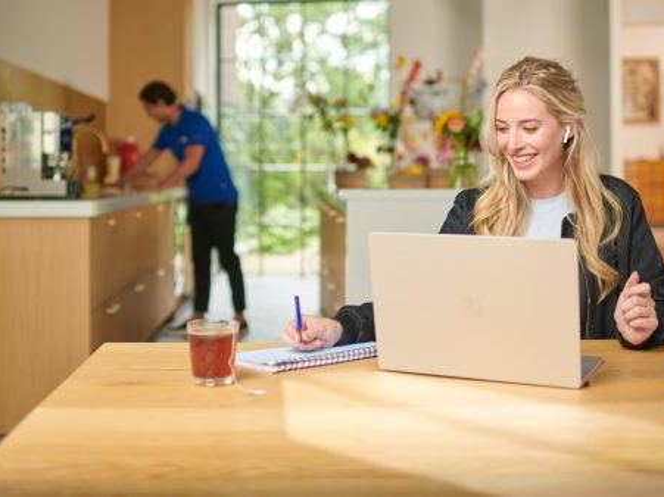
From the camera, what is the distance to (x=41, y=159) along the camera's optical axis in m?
4.41

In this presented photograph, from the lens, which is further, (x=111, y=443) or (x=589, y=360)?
(x=589, y=360)

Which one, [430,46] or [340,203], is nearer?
[340,203]

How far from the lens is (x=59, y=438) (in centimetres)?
127

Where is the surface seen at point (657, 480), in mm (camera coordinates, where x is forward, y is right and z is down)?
(1145, 342, 244)

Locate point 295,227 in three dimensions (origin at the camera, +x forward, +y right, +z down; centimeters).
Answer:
(1032, -35, -20)

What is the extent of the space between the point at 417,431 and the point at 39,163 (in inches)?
134

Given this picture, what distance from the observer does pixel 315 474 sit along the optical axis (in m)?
1.15

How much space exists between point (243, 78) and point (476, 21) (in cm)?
267

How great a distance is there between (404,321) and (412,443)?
1.19 feet

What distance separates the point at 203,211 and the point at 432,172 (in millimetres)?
2093

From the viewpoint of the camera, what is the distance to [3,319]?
3916mm

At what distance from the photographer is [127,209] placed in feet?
16.6

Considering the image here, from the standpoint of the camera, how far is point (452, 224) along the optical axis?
234 cm

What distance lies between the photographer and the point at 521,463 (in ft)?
3.91

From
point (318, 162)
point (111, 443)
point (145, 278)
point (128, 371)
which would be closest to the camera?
point (111, 443)

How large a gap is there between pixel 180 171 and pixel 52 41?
0.98m

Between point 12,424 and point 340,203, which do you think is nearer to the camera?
point 12,424

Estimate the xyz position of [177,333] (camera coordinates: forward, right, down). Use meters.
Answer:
(6.38, -0.91, 0.50)

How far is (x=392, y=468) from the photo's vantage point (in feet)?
3.85

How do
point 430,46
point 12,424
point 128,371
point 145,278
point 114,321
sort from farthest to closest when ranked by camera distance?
point 430,46, point 145,278, point 114,321, point 12,424, point 128,371

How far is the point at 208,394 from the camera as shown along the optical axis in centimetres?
152

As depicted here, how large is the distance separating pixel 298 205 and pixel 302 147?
1.78 feet
